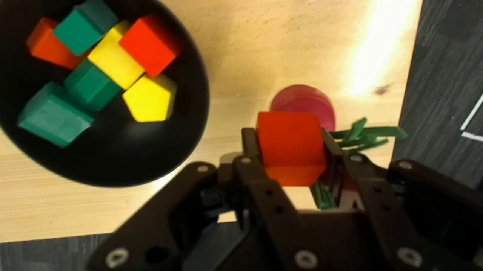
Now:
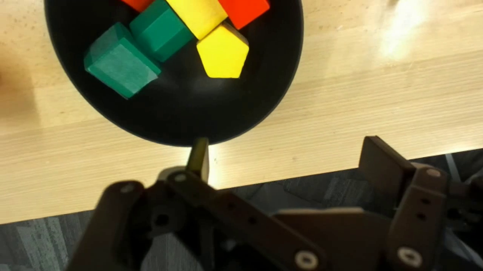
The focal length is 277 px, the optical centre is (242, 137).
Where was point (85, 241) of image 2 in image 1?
on the gripper
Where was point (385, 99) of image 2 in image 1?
hidden
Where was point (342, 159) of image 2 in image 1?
hidden
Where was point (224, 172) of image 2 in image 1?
hidden
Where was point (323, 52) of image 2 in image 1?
[225, 114]
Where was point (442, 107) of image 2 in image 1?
hidden
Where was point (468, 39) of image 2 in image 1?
[347, 112]
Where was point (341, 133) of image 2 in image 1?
hidden
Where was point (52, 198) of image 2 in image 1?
out of view
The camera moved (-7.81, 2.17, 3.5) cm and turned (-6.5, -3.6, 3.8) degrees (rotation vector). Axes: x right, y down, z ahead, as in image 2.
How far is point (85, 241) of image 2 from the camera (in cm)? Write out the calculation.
In image 1: it moves with the camera, so can't triangulate
Depth ≈ 8.0 cm
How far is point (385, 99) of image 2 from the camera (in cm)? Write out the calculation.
In image 1: hidden, so can't triangulate
Depth ≈ 28.6 cm
